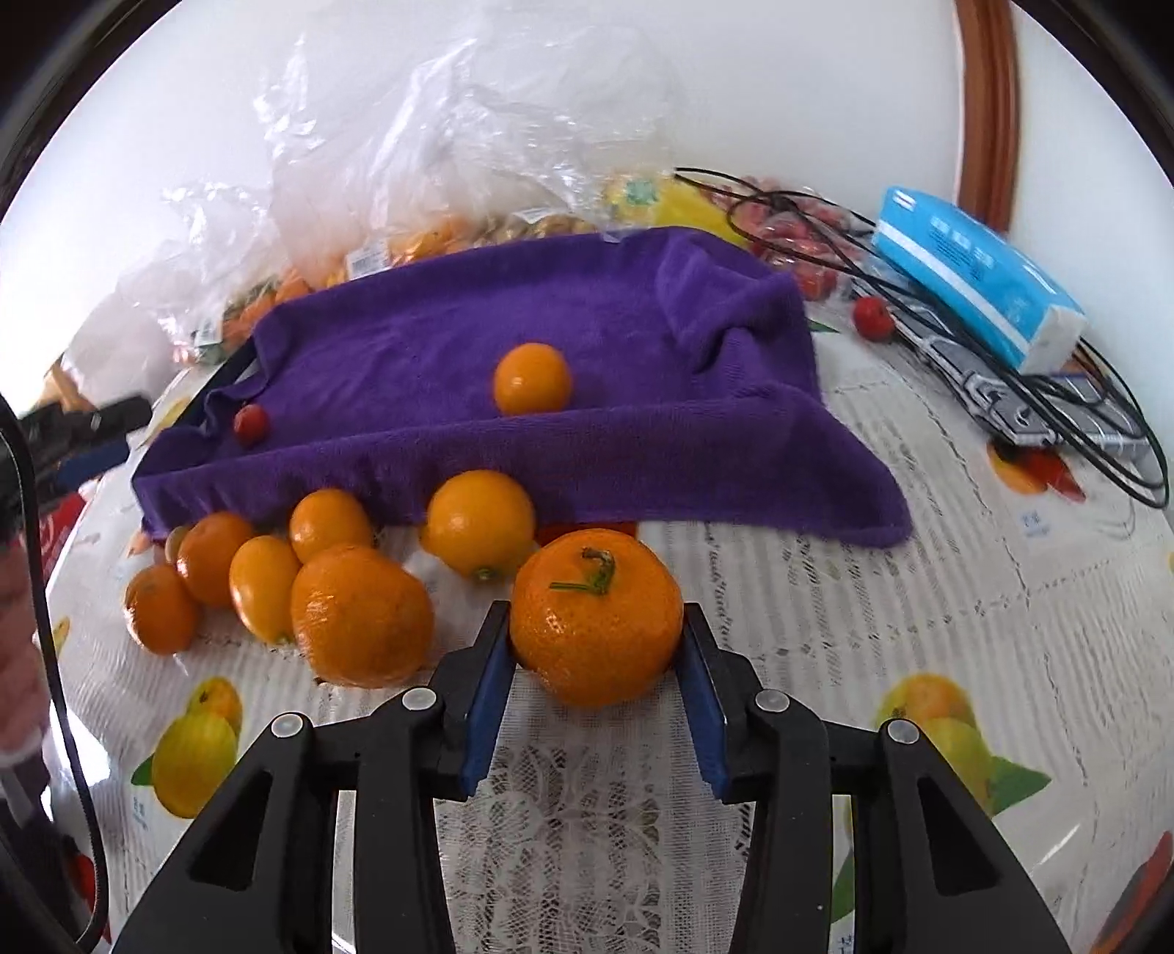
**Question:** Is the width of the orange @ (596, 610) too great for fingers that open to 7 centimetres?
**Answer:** No.

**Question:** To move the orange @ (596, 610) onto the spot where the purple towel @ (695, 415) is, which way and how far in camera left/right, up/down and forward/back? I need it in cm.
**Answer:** right: 2.9, up: 4.9, forward: 3.3

